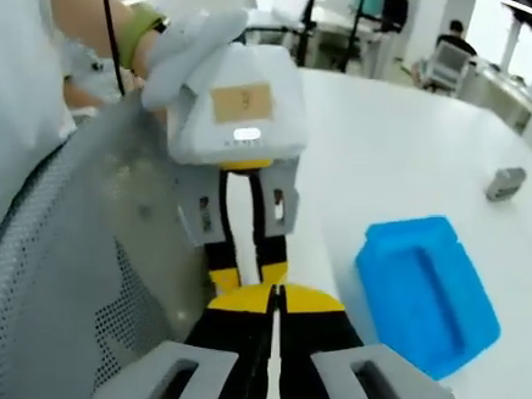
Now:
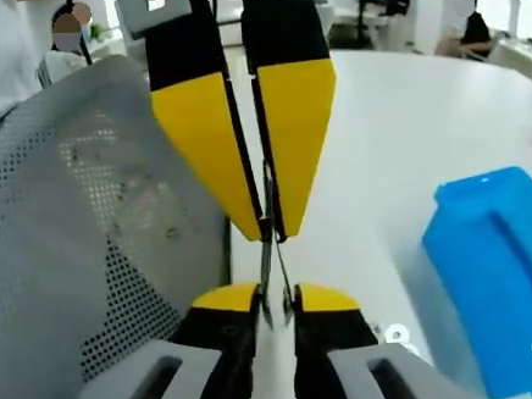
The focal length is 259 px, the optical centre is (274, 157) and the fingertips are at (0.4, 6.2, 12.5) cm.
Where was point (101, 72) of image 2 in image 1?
[131, 103]
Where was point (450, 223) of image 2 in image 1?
[374, 255]
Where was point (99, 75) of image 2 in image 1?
[129, 105]
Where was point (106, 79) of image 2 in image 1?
[135, 109]
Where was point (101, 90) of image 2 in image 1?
[131, 118]
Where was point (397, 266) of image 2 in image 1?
[335, 277]
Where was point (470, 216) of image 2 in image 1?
[397, 249]
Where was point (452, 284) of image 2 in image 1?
[371, 298]
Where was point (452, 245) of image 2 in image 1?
[377, 271]
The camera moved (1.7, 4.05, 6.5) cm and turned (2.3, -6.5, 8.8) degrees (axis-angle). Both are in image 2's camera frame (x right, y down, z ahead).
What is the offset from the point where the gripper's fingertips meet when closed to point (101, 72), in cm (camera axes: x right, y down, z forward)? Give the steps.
In image 1: (131, 103)
Lens distortion: too large to triangulate
Estimated depth: about 14.5 cm
Right of the camera: about -12.0 cm
Down from the camera: about -5.9 cm
Offset = (right, down, depth) - fingertips = (-12.0, -5.9, 14.5) - (0.4, 6.2, 12.5) = (-12.4, -12.1, 2.0) cm
Is that point where the fingertips would close? no
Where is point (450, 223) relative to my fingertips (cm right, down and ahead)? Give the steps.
In image 1: (374, 255)
Lens distortion: noticeable, but triangulation still works here
With the camera's turn undone = (374, 255) rotated by (-2.3, 6.5, -8.8) degrees = (427, 253)
Disparity in y = 253 - 223 = 30 px
Pixels from centre = 253 - 157 = 96 px
Depth = (focal length * move down - pixels from centre * move ahead) / disparity = (259 * 4.05 - 96 * 6.5) / 30 = (1048.95 - 624) / 30 = 424.95 / 30 = 14.2 cm
Right of the camera: about 12.0 cm
Down from the camera: about 4.5 cm
Offset = (right, down, depth) - fingertips = (12.0, 4.5, 14.2) - (0.4, 6.2, 12.5) = (11.6, -1.7, 1.7) cm
Is that point where the fingertips would close? no
